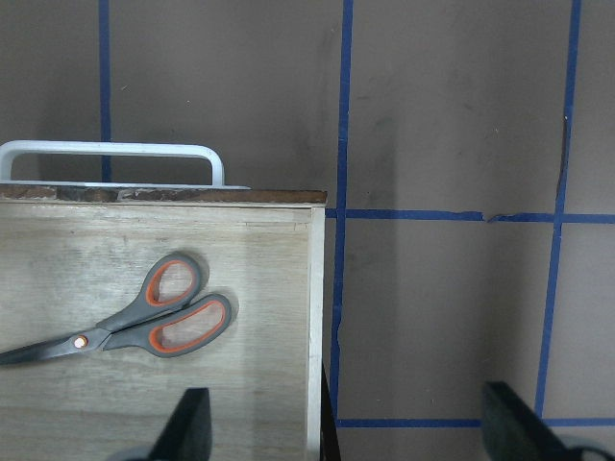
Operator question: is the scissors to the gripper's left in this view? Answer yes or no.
yes

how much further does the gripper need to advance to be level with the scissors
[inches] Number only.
7.5

